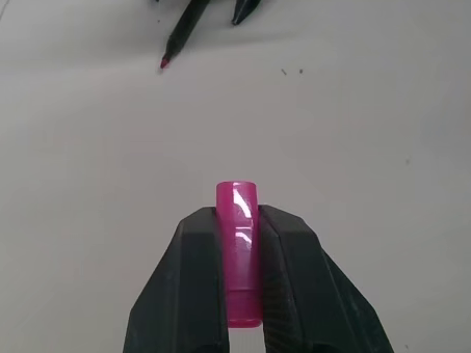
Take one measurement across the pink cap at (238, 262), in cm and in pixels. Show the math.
Real size ≈ 3.3 cm
Edges: (236, 181), (241, 328)
Size in pixels = √((241 − 236)² + (328 − 181)²) = 147 px
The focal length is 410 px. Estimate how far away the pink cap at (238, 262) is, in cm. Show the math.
Distance from the camera = focal length × real size / size in pixels = 410 × 3.3 / 147 = 9.2 cm
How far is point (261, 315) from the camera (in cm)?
8.5
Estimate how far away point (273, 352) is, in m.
0.073
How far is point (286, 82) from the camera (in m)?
0.237
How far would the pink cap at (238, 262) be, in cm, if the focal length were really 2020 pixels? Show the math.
Distance from the camera = focal length × real size / size in pixels = 2020 × 3.3 / 147 = 45.3 cm
